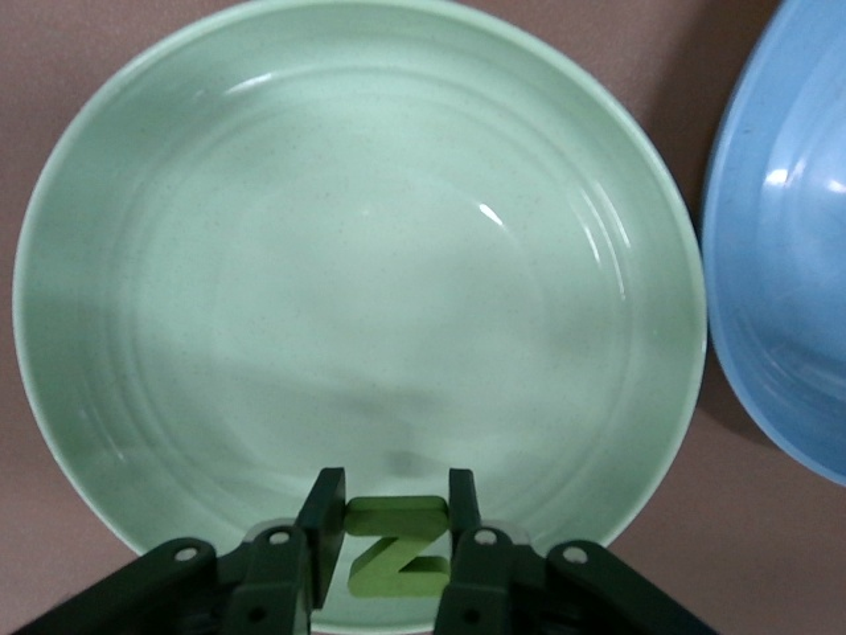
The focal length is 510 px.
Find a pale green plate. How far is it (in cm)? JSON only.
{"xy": [365, 237], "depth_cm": 15.7}
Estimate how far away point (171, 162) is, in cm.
14.3
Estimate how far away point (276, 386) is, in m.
0.173
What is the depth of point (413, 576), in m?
0.150
